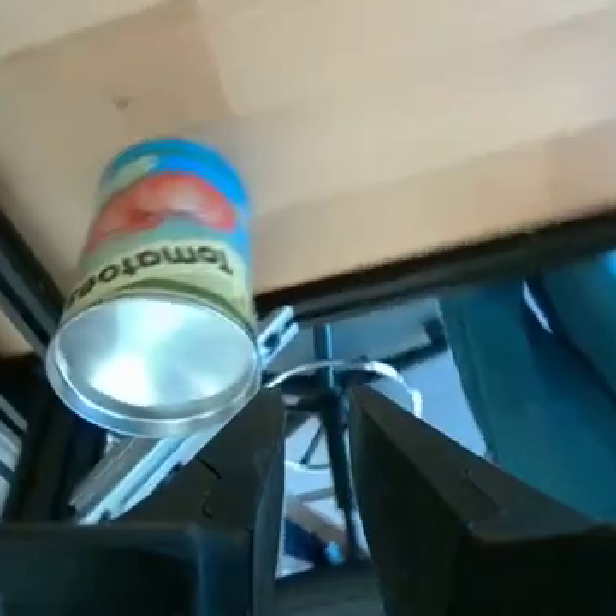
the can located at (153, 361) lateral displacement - left by 4.5 cm
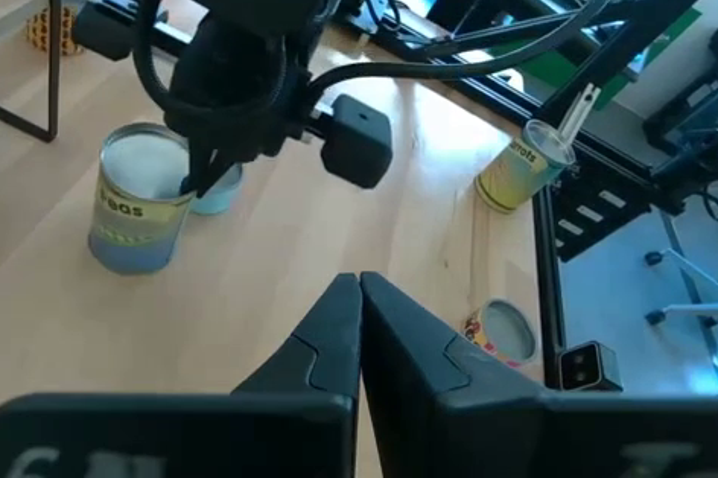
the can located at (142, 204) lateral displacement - left by 11.5 cm
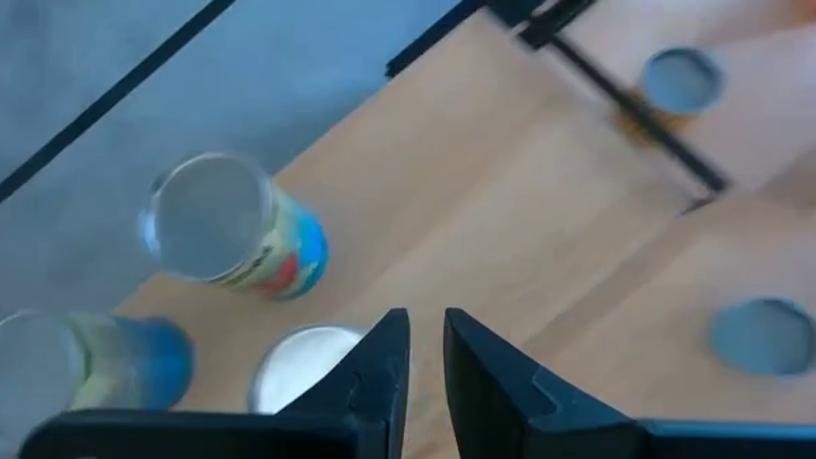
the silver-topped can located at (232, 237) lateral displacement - left by 8.2 cm
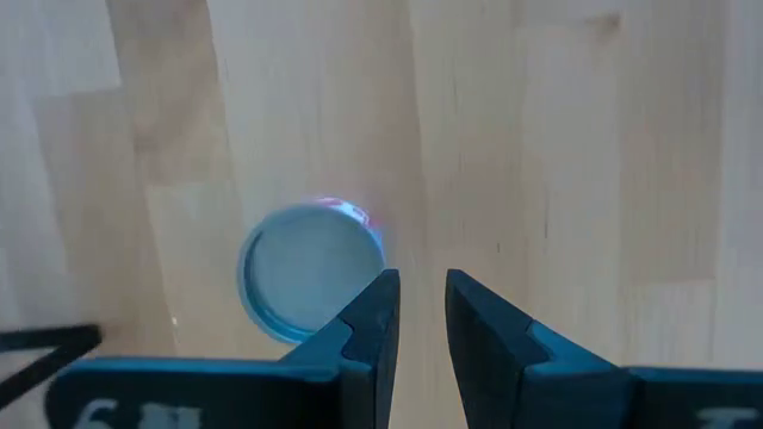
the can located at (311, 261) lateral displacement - left by 4.3 cm
